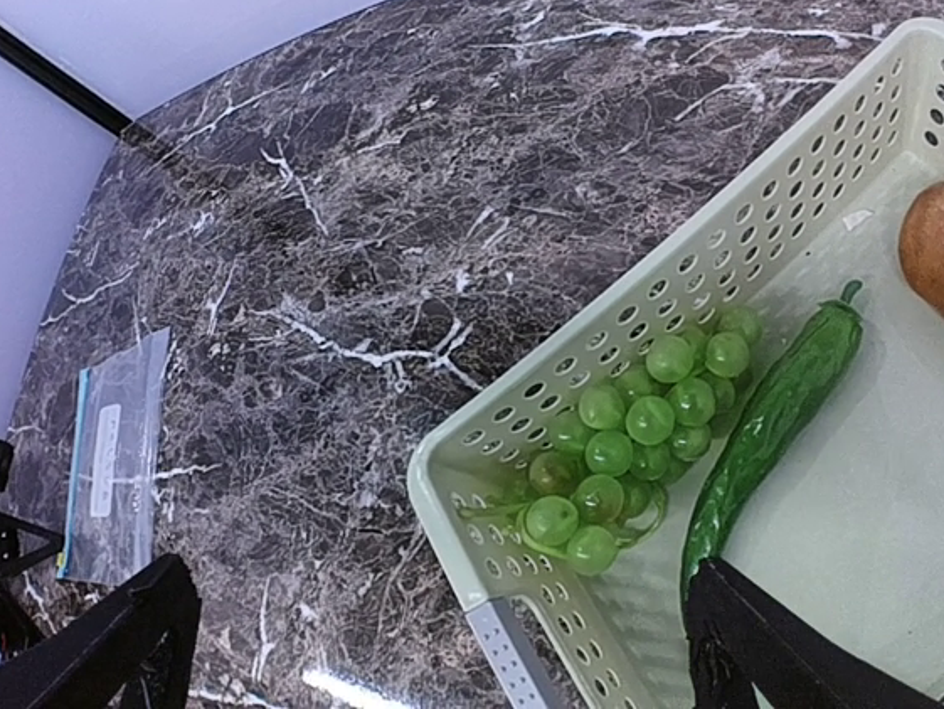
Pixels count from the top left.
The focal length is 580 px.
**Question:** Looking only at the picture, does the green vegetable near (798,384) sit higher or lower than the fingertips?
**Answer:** The green vegetable near (798,384) is higher in the picture.

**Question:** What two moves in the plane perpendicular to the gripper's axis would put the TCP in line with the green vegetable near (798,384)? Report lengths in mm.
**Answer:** Move 138mm right and 24mm down.

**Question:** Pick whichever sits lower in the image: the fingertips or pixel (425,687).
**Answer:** Pixel (425,687) is lower in the image.

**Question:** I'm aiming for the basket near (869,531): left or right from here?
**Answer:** For the basket near (869,531), it's right.

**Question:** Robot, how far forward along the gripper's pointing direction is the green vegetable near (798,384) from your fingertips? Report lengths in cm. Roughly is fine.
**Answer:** I'd say 10cm.

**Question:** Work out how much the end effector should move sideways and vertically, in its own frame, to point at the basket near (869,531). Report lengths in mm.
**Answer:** The gripper should go 173mm right and 71mm down.

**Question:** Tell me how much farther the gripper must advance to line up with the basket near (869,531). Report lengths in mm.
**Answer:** 59mm along the approach axis.

